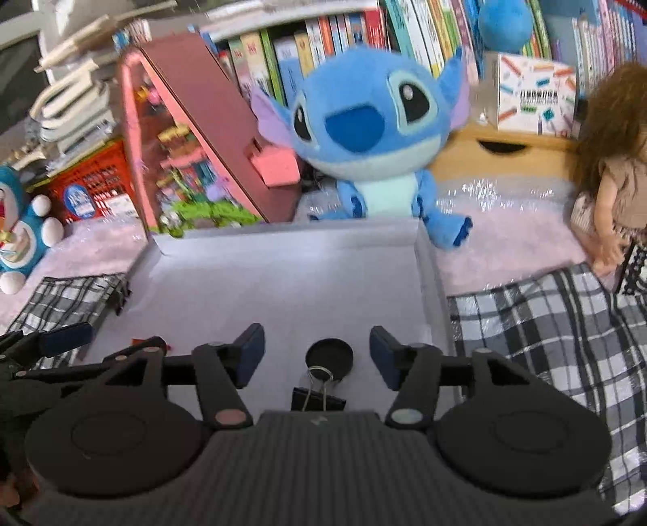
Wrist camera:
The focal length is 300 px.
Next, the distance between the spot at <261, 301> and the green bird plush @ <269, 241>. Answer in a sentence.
I can't see the green bird plush here.
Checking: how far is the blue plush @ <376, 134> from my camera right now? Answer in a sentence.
I'd say 8.3 inches.
